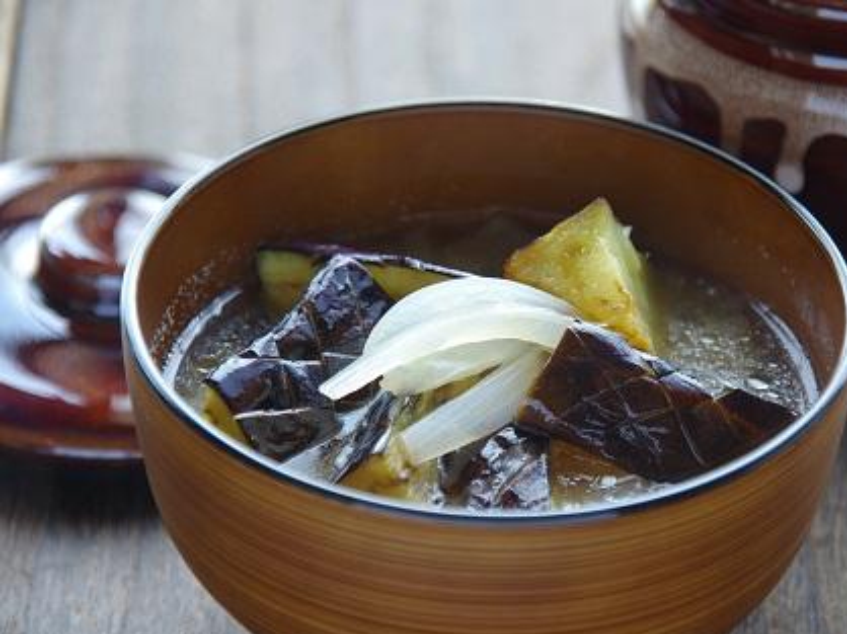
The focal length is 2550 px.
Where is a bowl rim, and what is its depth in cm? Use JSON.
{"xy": [491, 517], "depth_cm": 36.3}
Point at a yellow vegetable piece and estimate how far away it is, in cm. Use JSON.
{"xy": [590, 272], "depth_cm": 43.2}
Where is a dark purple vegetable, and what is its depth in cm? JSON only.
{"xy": [641, 410], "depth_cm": 40.3}
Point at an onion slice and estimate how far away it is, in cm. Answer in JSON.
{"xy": [448, 339], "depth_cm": 40.8}
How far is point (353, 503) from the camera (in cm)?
36.5
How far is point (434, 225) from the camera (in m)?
0.481
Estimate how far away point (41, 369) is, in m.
0.478
